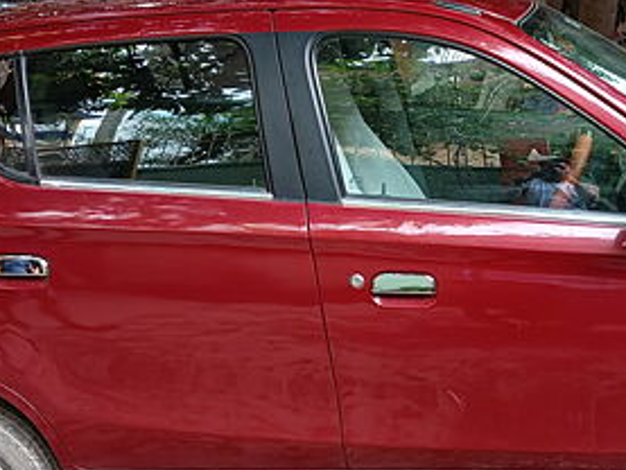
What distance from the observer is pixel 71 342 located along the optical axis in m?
3.44

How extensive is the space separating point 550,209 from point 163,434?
135cm

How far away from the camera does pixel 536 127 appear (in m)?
3.14

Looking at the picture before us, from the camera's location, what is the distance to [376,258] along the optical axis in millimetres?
3177

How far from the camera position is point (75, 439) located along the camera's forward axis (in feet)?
11.7

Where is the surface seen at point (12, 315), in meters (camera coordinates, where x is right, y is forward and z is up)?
(-0.87, 3.45, -0.23)

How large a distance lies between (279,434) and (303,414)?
110 millimetres

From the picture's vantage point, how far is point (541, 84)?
10.3ft

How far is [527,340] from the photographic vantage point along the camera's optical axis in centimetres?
314

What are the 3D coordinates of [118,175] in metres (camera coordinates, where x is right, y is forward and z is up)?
(-0.56, 3.40, 0.17)

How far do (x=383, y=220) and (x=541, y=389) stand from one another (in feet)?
2.16

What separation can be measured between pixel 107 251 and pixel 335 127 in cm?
74

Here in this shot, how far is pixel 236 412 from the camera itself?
3413mm

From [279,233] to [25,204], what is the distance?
75 cm

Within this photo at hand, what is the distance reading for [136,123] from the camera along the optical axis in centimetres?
341

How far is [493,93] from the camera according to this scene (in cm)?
318

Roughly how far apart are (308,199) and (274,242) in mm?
153

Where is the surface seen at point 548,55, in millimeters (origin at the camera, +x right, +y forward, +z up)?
(661, 3174, 506)
